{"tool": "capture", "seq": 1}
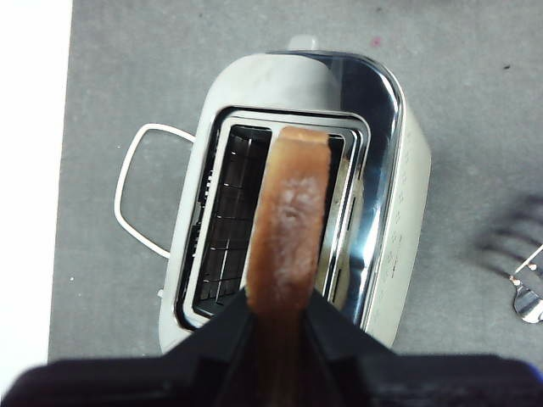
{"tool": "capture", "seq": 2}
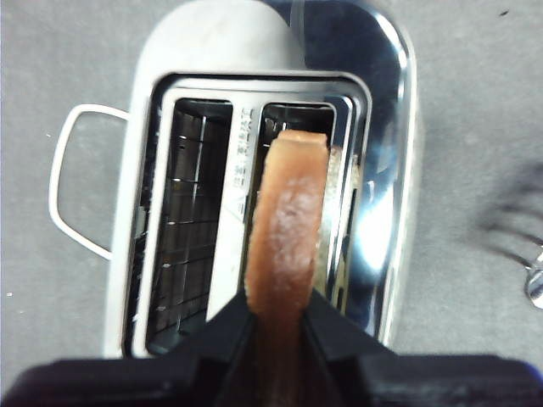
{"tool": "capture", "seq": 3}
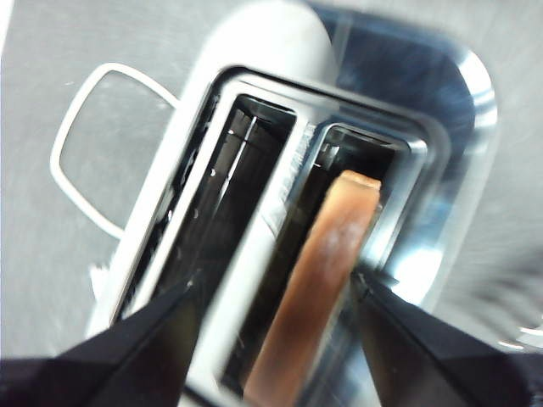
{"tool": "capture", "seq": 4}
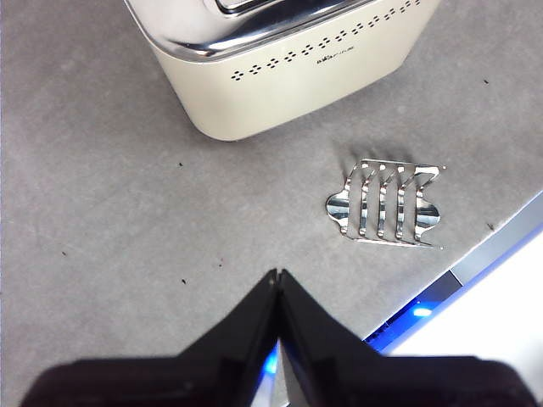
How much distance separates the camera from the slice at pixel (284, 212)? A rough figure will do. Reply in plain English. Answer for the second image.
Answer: The slice at pixel (284, 212) sits 4 inches from the camera.
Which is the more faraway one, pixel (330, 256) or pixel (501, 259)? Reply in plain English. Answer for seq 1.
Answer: Seen from the camera, of pixel (330, 256) and pixel (501, 259) the further one is pixel (501, 259).
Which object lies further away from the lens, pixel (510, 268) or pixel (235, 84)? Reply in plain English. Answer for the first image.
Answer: Of pixel (510, 268) and pixel (235, 84), the one farther from the camera is pixel (510, 268).
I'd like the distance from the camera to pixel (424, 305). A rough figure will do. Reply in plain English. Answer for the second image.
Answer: Pixel (424, 305) sits 13 inches from the camera.
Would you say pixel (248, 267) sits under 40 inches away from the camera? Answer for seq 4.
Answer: Yep.
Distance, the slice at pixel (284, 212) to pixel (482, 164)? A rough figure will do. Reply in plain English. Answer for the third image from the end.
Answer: The actual distance between the slice at pixel (284, 212) and pixel (482, 164) is close to 11 inches.
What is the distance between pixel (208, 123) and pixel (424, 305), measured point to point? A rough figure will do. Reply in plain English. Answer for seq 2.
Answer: Measured point to point, pixel (208, 123) and pixel (424, 305) are 9 inches apart.
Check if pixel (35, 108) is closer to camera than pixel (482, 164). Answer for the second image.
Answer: Nope.
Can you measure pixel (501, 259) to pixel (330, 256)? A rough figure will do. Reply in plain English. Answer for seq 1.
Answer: Measured in 3D, the distance from pixel (501, 259) to pixel (330, 256) is 8 inches.
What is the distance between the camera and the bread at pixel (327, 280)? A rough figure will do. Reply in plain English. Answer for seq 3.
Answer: Looking through the camera, the bread at pixel (327, 280) is about 6 inches away.
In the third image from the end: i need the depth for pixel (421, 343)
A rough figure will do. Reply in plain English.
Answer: The z-distance from the camera to pixel (421, 343) is 13 inches.
